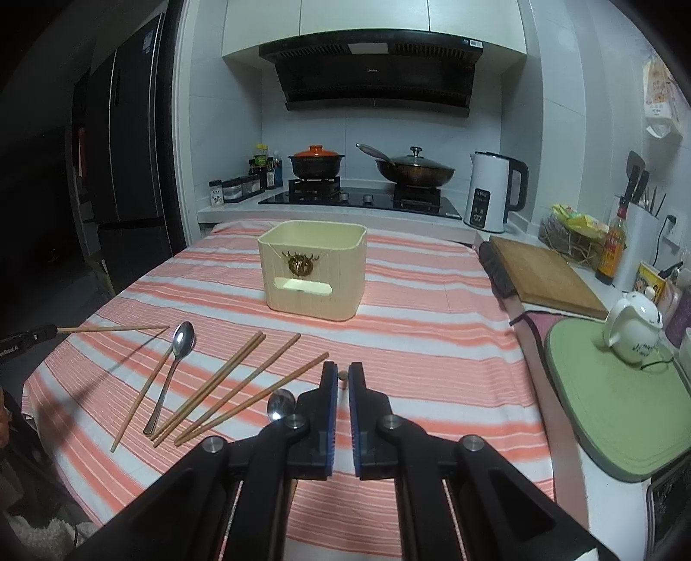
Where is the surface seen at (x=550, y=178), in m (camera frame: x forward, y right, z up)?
(0.616, 0.707, 0.406)

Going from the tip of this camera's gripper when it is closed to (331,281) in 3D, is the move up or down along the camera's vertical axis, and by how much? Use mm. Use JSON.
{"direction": "up", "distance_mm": 62}

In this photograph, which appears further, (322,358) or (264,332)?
(264,332)

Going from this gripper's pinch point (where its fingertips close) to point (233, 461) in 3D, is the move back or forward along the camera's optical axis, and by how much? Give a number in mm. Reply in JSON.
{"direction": "back", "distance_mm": 70}

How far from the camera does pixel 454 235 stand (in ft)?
2.432

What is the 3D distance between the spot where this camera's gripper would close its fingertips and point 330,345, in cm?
25.0

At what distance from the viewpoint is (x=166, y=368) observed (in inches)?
12.63

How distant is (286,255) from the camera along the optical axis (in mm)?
386

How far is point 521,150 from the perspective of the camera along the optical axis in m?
0.742

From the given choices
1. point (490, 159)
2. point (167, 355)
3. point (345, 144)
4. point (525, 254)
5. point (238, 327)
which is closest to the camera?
point (167, 355)

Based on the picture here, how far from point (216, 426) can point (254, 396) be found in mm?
61

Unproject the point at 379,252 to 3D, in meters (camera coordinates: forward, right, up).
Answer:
(0.670, 0.098, 0.118)

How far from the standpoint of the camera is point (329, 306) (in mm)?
418

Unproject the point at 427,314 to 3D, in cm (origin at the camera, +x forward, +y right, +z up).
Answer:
(43.6, 14.7, -2.8)

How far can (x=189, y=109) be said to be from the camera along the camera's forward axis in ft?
2.302

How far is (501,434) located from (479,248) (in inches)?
20.14

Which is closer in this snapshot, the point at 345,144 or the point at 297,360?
the point at 297,360

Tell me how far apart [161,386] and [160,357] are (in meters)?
0.062

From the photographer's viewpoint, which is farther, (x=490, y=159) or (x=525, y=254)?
(x=490, y=159)

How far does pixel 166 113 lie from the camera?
2.134 feet

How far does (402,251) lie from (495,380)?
44.5 cm

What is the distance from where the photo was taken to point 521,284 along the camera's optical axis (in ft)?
1.258

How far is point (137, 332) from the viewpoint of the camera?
382 mm

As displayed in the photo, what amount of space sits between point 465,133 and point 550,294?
1.051 metres

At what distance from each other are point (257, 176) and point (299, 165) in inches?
11.11

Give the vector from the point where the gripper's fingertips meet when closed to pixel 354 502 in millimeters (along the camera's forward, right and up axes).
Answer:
(61, 11, -151)

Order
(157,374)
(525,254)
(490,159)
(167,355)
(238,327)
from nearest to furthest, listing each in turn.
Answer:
(157,374) < (167,355) < (238,327) < (525,254) < (490,159)
